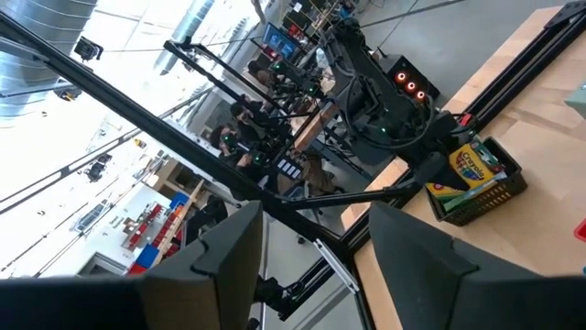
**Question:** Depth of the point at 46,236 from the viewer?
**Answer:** Roughly 3.99m from the viewpoint.

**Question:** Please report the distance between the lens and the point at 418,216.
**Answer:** I'd estimate 0.66m.

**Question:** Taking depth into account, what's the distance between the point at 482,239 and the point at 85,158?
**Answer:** My estimate is 4.17m.

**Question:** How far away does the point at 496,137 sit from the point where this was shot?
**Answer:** About 0.60m from the camera.

